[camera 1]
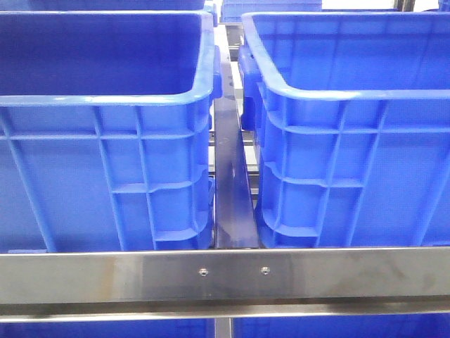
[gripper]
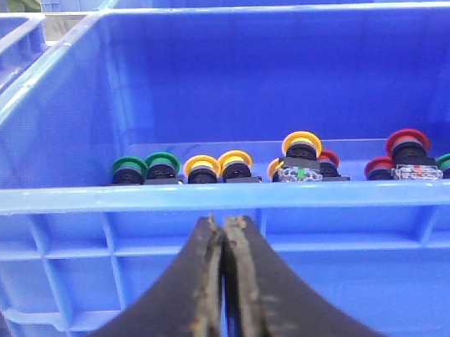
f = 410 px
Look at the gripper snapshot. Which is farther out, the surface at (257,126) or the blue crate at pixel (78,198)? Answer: surface at (257,126)
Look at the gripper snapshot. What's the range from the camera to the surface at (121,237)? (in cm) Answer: 18
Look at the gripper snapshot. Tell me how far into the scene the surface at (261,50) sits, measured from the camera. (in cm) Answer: 43
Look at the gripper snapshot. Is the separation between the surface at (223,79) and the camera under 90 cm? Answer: yes
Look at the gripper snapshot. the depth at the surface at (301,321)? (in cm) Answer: 7
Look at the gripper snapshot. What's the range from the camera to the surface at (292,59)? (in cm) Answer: 44
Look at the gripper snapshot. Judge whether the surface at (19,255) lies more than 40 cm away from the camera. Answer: no
